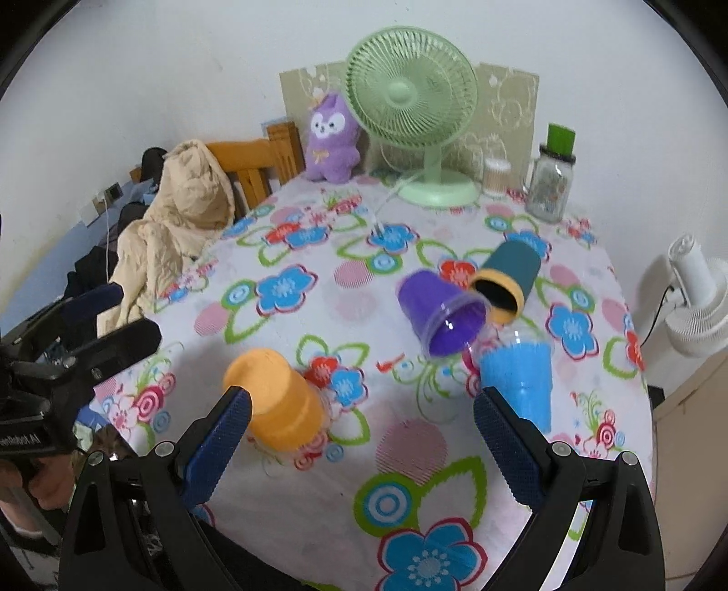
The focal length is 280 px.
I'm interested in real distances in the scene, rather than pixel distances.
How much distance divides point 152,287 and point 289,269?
1.004 ft

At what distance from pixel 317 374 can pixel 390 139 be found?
1.178 ft

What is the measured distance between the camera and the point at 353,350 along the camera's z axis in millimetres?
269

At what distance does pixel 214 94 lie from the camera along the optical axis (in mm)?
523

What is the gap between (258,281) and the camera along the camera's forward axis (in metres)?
0.35

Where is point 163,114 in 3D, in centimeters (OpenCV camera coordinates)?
(-67.7, -67.9, 59.4)

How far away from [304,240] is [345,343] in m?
0.20

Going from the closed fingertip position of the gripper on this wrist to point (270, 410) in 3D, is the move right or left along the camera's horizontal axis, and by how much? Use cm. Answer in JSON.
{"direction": "left", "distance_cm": 5.9}

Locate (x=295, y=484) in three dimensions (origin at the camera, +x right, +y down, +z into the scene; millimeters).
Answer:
(-52, 136, 187)

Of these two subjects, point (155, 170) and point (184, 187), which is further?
point (155, 170)

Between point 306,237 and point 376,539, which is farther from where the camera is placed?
point 306,237

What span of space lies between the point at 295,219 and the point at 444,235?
0.25 meters

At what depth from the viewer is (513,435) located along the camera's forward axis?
7.3cm

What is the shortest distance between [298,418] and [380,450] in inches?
2.77

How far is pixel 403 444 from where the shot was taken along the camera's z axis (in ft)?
0.67

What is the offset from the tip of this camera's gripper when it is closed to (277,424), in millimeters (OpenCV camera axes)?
(-58, 41, 47)

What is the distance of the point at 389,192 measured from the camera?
1.559 feet

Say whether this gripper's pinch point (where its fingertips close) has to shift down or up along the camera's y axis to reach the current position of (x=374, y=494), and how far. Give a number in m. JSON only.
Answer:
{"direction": "down", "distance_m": 0.101}

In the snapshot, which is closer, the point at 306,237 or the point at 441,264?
the point at 441,264

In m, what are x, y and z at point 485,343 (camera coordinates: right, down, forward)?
(0.097, 0.024, 0.201)

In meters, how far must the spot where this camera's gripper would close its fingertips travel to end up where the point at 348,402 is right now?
0.11

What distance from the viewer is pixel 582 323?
254 mm

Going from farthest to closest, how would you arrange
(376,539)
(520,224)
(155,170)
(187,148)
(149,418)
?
(155,170), (187,148), (520,224), (149,418), (376,539)

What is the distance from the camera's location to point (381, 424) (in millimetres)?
217

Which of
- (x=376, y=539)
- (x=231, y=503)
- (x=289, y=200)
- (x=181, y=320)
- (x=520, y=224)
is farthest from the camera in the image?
(x=289, y=200)

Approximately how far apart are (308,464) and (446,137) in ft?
1.42

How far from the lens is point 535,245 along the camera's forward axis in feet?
1.16
